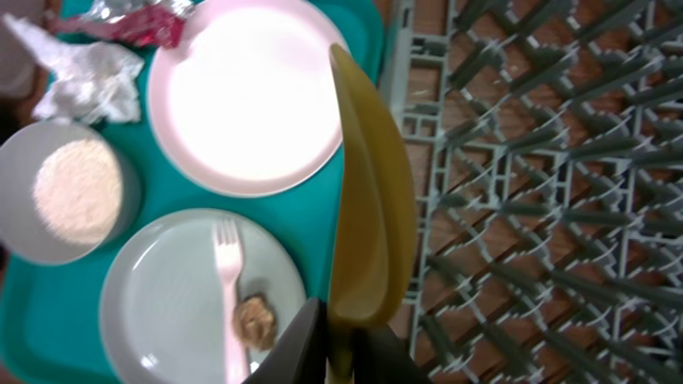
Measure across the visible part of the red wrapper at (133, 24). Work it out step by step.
Physical size ≈ 11.1 cm
Edge pixels: (56, 21), (184, 26)
Apparent size = √((184 − 56)² + (26 − 21)²) = 128 px
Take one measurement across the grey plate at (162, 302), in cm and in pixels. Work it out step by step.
Physical size ≈ 18.3 cm
Edge pixels: (101, 296), (304, 296)
Apparent size = 304 − 101 = 203 px
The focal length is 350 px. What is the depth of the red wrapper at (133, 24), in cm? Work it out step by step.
Distance from the camera = focal length × physical size ÷ apparent size = 350 × 11.1 ÷ 128 = 30.4 cm
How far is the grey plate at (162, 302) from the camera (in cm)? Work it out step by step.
Distance from the camera = focal length × physical size ÷ apparent size = 350 × 18.3 ÷ 203 = 31.6 cm
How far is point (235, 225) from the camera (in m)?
0.313
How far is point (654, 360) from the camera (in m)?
0.293
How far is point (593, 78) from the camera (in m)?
0.276
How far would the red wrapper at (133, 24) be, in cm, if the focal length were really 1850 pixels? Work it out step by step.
Distance from the camera = focal length × physical size ÷ apparent size = 1850 × 11.1 ÷ 128 = 160.4 cm
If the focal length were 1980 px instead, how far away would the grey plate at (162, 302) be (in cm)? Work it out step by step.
Distance from the camera = focal length × physical size ÷ apparent size = 1980 × 18.3 ÷ 203 = 178.5 cm
